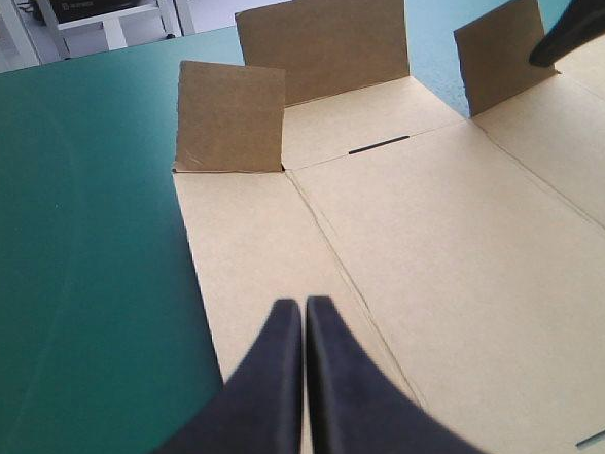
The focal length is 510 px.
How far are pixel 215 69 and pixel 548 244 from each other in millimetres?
276

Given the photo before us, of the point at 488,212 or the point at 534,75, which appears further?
the point at 534,75

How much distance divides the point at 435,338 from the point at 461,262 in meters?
0.065

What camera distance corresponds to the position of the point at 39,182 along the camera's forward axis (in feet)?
1.546

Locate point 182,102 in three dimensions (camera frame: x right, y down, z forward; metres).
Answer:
(-0.095, -0.099, 0.400)

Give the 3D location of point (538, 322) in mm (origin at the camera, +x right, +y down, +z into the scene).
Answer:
(139, 56, 306)

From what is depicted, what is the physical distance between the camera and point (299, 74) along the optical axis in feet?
1.654

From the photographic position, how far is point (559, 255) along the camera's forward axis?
34.1 cm

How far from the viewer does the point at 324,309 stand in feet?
0.361

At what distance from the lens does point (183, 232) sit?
39.9 centimetres

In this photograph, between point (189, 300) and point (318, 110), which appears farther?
point (318, 110)

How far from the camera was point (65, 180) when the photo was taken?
47.0 centimetres

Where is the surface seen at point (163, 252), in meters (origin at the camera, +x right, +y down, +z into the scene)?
(-0.105, 0.019, 0.385)

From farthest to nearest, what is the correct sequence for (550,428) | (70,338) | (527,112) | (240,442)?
(527,112) > (70,338) > (550,428) > (240,442)

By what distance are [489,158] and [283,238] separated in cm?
18.8

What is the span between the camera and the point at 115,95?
23.15 inches

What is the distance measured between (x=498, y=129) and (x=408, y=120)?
0.079 m

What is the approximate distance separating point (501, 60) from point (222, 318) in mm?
345

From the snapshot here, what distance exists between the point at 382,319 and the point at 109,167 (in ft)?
0.992

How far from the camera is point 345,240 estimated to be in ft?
1.223

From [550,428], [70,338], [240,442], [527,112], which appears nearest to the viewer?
[240,442]

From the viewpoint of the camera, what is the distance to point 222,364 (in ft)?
1.006

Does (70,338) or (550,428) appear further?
(70,338)
